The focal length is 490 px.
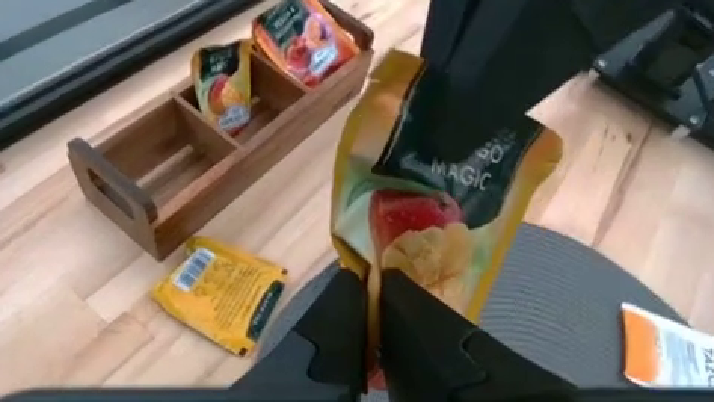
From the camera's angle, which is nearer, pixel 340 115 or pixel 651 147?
pixel 340 115

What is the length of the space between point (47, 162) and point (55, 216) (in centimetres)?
4.7

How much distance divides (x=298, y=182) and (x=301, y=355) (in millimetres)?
322

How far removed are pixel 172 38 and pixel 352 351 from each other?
41.5 cm

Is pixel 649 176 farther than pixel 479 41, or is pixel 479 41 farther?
pixel 649 176

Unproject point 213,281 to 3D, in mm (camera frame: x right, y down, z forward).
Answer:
(-94, 53, 314)

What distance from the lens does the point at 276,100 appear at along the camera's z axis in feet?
1.309

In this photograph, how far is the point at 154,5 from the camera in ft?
5.495

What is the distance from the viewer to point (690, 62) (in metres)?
0.499

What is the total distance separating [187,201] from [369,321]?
22.9 centimetres

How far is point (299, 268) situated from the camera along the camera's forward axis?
1.131 feet

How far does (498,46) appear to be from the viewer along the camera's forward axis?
0.303 feet

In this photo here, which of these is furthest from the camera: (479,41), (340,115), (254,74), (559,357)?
(340,115)

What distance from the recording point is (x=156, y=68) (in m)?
0.412

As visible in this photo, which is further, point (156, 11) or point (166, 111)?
point (156, 11)

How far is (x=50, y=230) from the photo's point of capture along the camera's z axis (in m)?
0.314

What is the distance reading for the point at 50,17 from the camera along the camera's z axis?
5.012 feet

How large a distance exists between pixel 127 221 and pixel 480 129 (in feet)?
0.885

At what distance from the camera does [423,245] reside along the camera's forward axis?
4.39 inches

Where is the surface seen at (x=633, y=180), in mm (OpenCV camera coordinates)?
(263, -19, 480)

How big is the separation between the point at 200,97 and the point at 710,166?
50.7cm

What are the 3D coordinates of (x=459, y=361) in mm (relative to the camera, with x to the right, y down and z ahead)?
(14, 21, 66)

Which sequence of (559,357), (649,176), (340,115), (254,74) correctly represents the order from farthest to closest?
(649,176) → (340,115) → (254,74) → (559,357)
